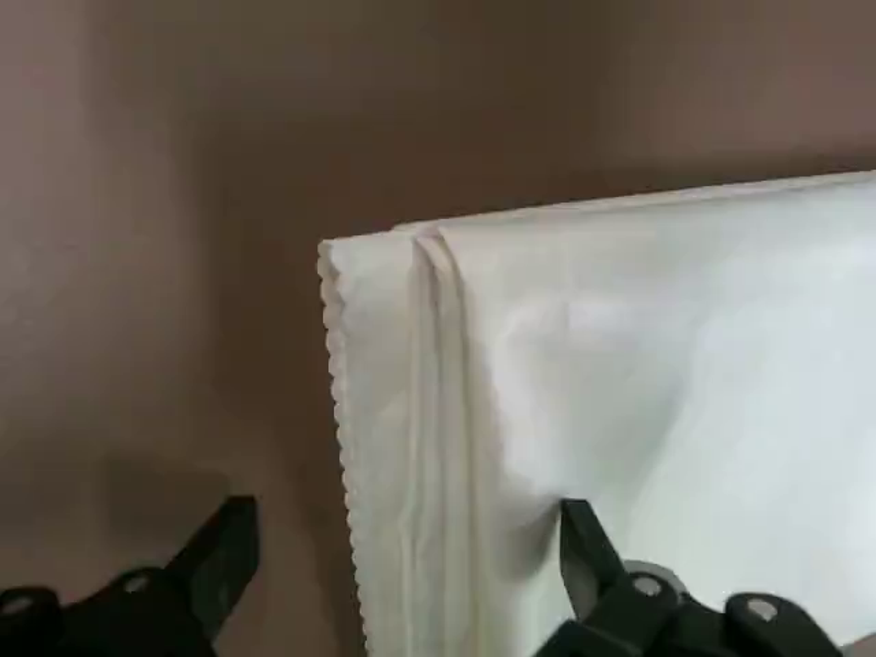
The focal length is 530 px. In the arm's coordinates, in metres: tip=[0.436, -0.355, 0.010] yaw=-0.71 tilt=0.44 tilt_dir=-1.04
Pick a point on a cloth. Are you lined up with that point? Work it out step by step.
Cloth: pixel (659, 356)
Spot straight below the gripper: (412, 508)
Gap right in the image ≈ 0.069 m
Gap up in the image ≈ 0.044 m
Image right, in the arm's axes = (cos(yaw), sin(yaw)) = (cos(-0.71), sin(-0.71)) = (0.758, -0.652)
Image up, in the arm's axes = (-sin(yaw), cos(yaw)) = (0.652, 0.758)
Move = gap right × image right + gap up × image up = 0.069 × (0.758, -0.652) + 0.044 × (0.652, 0.758) = (0.081, -0.012) m
Goal = tip + move = (0.436, -0.355) + (0.081, -0.012) = (0.517, -0.367) m
Distance to move = √(0.081² + (-0.012)²) = 0.082 m
Lined up (within 0.02 m)? 0.082 ≥ 0.02, so no
